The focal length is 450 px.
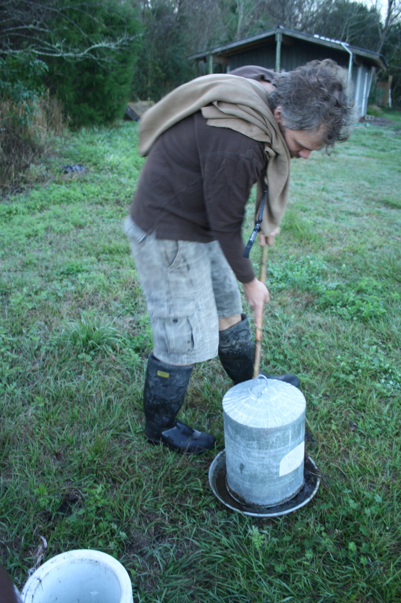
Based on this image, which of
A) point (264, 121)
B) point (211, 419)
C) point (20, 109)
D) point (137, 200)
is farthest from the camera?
point (20, 109)

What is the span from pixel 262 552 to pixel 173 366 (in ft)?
2.73

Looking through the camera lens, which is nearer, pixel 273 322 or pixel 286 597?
pixel 286 597

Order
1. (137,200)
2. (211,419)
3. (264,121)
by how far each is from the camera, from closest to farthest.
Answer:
(264,121)
(137,200)
(211,419)

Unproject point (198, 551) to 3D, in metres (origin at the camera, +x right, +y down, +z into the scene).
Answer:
(-0.01, 1.01, 1.81)

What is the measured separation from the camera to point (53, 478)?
211 cm

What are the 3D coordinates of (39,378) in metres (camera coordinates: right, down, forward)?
(-1.00, 0.48, 2.75)

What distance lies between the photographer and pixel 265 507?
6.38 ft

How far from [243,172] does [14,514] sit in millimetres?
1716

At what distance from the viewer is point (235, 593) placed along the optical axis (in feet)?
5.43

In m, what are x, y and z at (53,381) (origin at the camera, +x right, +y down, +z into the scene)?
(-0.89, 0.49, 2.72)

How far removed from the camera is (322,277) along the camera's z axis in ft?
13.4

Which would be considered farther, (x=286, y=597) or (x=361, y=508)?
(x=361, y=508)

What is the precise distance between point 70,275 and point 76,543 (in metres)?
2.71

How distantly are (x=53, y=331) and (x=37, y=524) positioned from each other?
5.02 ft

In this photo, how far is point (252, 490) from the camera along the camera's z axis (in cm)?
191

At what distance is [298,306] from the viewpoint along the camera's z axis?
3580mm

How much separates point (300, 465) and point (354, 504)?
0.29 m

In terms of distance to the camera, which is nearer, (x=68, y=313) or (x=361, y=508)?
(x=361, y=508)

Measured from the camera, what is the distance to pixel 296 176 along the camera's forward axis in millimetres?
8781

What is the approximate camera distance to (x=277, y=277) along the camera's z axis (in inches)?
159

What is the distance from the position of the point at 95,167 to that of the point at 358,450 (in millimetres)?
6827

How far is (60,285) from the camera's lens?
12.9ft
